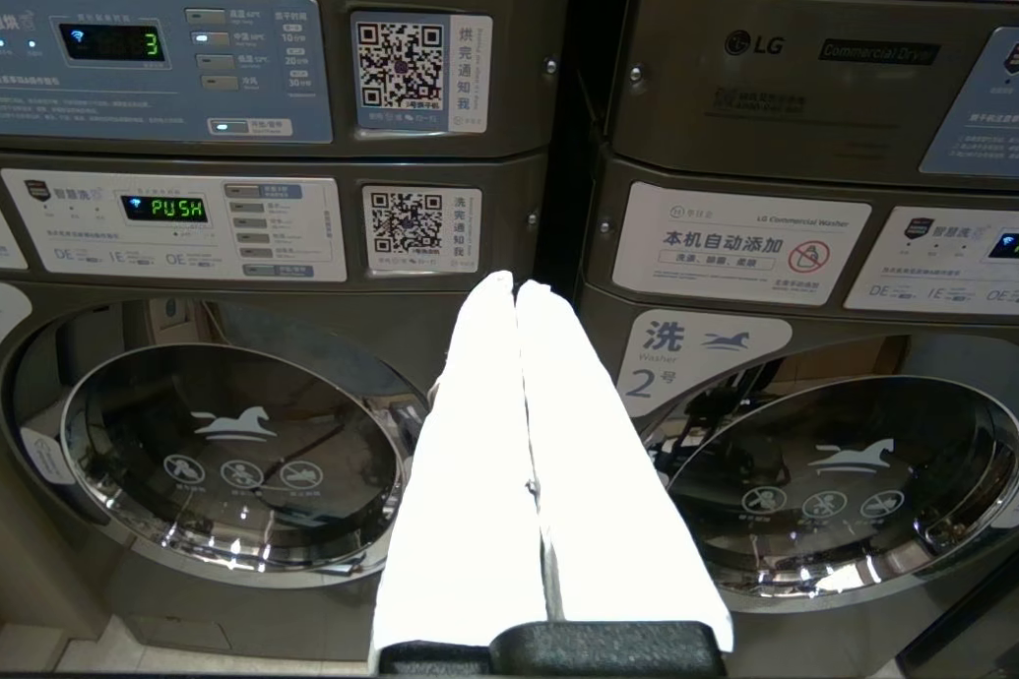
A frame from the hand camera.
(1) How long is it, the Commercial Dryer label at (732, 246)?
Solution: Roughly 194 millimetres
